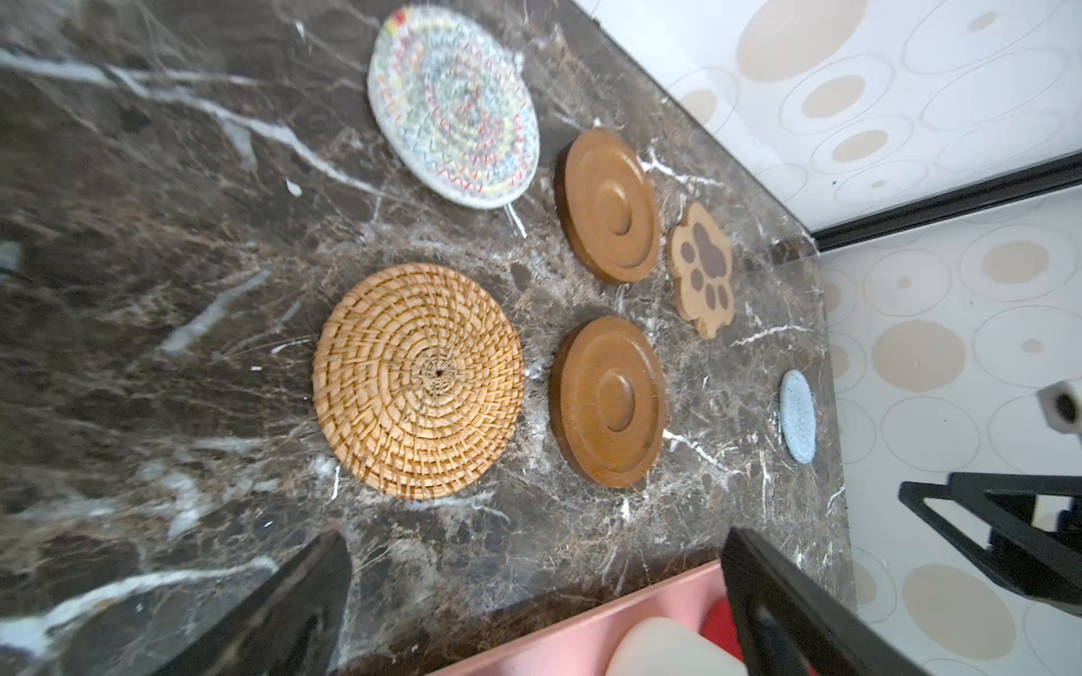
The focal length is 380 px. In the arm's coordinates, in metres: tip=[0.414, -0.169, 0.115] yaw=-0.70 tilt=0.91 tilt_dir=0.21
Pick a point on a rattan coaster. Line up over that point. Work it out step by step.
Rattan coaster: at (417, 381)
Where the gripper would land: (394, 500)
Gap right in the picture ≈ 0.006 m
Gap up in the picture ≈ 0.050 m
Picture right, in the arm's axes = (cos(yaw), sin(yaw)) = (cos(-0.70), sin(-0.70)) = (0.765, -0.644)
Picture up, in the arm's axes = (-sin(yaw), cos(yaw)) = (0.644, 0.765)
Move = gap right × picture right + gap up × picture up = 0.006 × (0.765, -0.644) + 0.050 × (0.644, 0.765) = (0.037, 0.034) m
Goal = tip + move = (0.414, -0.169) + (0.037, 0.034) = (0.451, -0.135) m
Length of the move = √(0.037² + 0.034²) = 0.050 m
Lined up before moving (within 0.02 m)? 0.050 ≥ 0.02, so no
